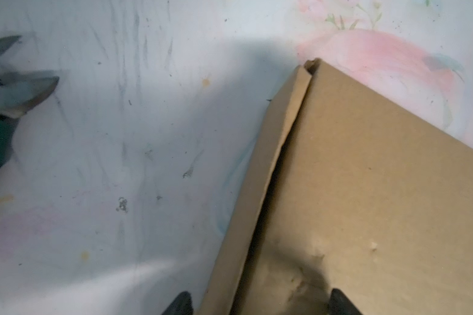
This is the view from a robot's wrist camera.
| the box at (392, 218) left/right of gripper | right |
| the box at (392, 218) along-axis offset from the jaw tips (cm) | 2.4 |
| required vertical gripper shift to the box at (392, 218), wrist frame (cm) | up by 2.4 |
